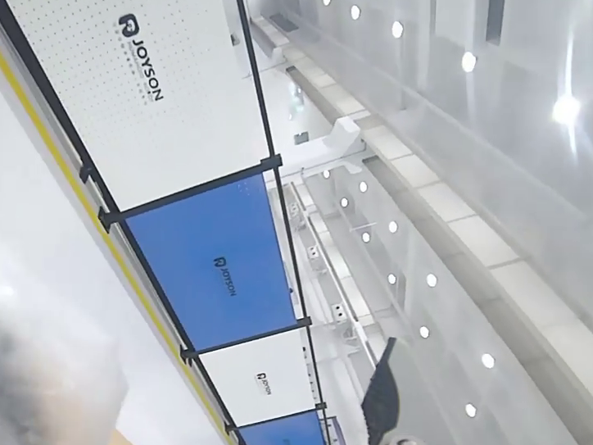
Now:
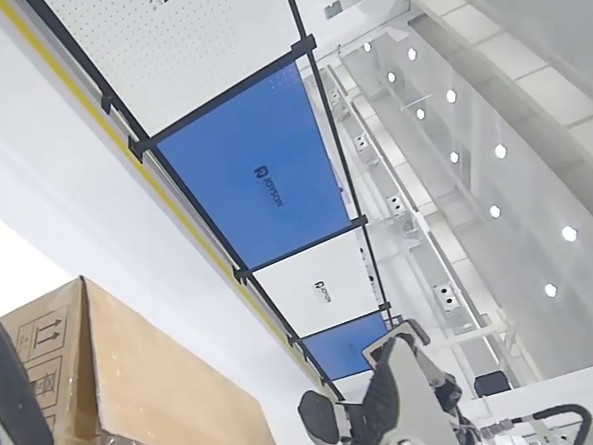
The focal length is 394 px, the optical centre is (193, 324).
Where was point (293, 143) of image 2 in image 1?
[252, 243]
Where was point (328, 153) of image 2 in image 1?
[282, 256]
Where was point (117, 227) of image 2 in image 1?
[72, 288]
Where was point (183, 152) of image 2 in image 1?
[150, 231]
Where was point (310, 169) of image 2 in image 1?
[264, 268]
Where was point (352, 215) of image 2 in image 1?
[298, 315]
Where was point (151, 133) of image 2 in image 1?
[122, 207]
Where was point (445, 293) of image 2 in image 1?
hidden
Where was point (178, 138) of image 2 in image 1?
[147, 217]
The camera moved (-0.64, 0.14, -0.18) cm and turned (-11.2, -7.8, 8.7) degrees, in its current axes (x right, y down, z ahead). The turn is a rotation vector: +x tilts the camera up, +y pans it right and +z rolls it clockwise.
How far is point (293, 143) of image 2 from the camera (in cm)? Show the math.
Same point in image 1: (252, 243)
Lens distortion: small
Corrected for the turn = (252, 243) rotated by (11.2, 7.8, -8.7) degrees = (294, 141)
Parallax in y = 141 - 143 = -2 px, too small to triangulate
Estimated depth ≈ 264.2 cm
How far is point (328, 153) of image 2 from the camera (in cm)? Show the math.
Same point in image 1: (282, 256)
Lens distortion: small
Corrected for the turn = (282, 256) rotated by (11.2, 7.8, -8.7) degrees = (329, 150)
Parallax in y = 150 - 153 = -3 px, too small to triangulate
Estimated depth ≈ 273.2 cm
